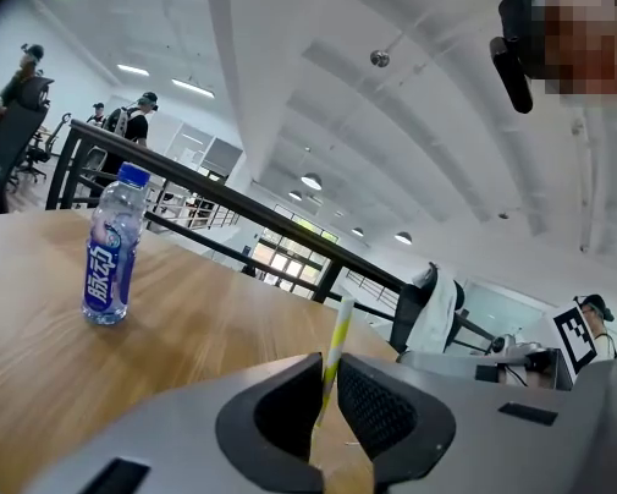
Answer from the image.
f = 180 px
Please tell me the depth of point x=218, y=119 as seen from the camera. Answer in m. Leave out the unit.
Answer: 4.130
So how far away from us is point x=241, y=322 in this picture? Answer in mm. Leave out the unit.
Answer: 375
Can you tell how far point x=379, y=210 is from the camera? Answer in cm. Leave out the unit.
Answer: 621.3
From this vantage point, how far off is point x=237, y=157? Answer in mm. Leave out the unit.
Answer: 4820
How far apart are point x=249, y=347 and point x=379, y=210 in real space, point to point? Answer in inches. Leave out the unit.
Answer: 260.7
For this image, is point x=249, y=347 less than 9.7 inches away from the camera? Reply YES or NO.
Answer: NO.
